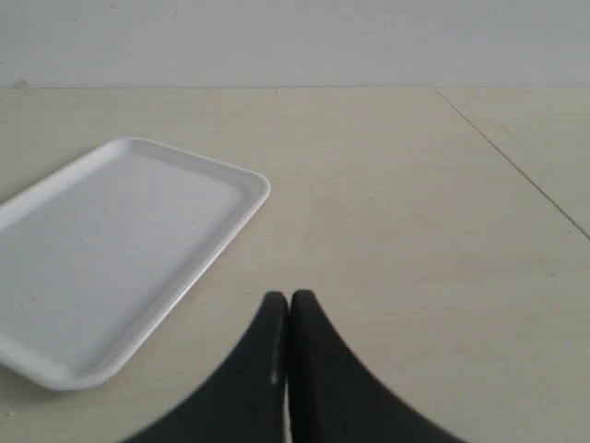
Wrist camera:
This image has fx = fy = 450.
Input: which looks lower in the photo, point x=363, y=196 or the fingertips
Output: the fingertips
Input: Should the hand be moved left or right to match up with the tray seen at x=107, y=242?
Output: left
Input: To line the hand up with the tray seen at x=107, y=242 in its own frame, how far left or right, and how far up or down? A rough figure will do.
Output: 0.15 m to the left; 0.09 m down
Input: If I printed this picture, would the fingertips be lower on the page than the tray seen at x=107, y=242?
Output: yes
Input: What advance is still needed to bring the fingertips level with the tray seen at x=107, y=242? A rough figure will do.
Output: 0.24 m
